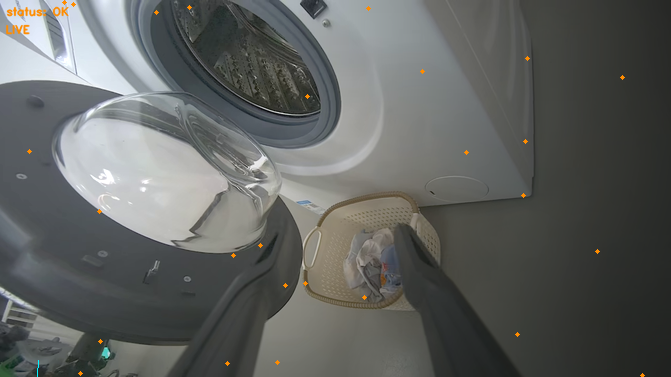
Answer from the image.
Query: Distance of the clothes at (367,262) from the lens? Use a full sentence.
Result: The camera's distance to the clothes at (367,262) comes out to 0.500 m.
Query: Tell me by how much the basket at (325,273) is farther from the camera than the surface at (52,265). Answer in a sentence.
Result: Behind the surface at (52,265), at a greater camera distance, sits the basket at (325,273), by 0.403 m.
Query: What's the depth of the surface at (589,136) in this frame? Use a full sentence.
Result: The camera's distance to the surface at (589,136) comes out to 0.418 m.
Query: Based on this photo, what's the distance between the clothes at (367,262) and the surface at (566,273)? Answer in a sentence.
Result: The distance separating the clothes at (367,262) and the surface at (566,273) is roughly 0.301 m.
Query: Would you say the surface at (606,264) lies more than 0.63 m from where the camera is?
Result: no
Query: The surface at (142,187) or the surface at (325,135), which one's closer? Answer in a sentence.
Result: Between the surface at (142,187) and the surface at (325,135), the nearer to the camera turns out to be the surface at (142,187).
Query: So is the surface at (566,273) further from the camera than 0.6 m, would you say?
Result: no
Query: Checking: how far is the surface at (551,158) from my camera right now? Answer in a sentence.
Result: The camera sees the surface at (551,158) at a depth of 0.444 m.
